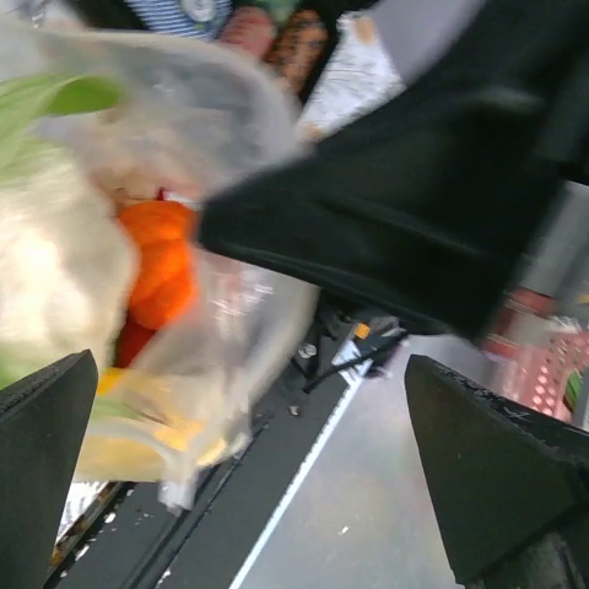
The camera depth at the white-green cauliflower at <28, 246> is nineteen centimetres.
Lining my fingers up with the white-green cauliflower at <28, 246> takes a sideways move of eight centimetres left.
